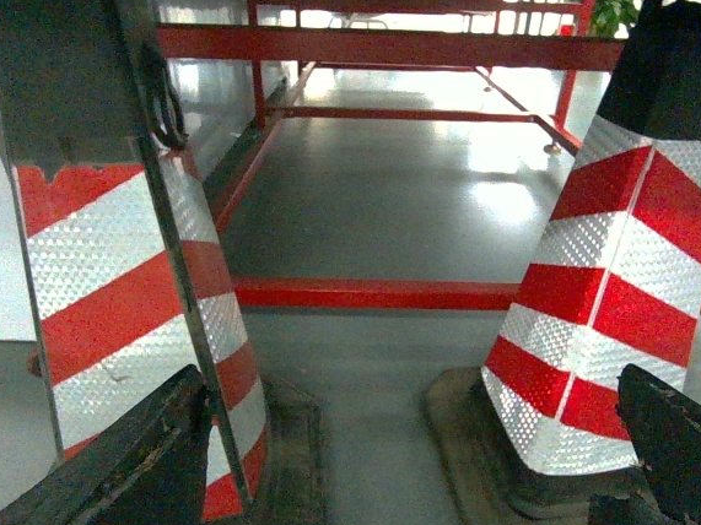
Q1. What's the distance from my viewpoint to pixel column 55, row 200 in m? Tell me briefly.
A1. Depth: 0.387 meters.

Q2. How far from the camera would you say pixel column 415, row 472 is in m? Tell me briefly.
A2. 0.700 meters, roughly.

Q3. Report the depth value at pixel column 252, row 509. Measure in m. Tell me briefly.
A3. Roughly 0.553 meters from the viewpoint.

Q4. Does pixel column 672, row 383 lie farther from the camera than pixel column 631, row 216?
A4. Yes.

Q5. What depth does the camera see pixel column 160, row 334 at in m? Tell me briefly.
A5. It's roughly 0.434 meters from the lens.

